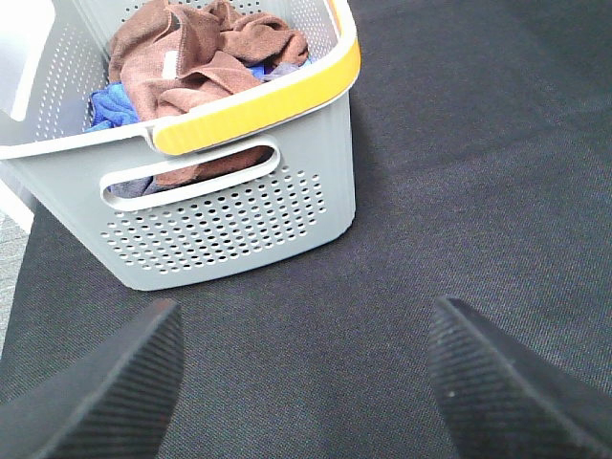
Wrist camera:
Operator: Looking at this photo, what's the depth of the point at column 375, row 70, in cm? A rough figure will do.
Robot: 59 cm
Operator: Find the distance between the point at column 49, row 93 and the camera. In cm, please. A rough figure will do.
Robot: 43 cm
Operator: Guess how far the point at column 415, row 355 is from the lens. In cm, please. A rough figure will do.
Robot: 36 cm
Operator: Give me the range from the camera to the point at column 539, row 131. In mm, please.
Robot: 485 mm
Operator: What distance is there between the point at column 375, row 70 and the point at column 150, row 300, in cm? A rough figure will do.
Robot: 38 cm
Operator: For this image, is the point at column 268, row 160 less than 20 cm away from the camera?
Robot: nope
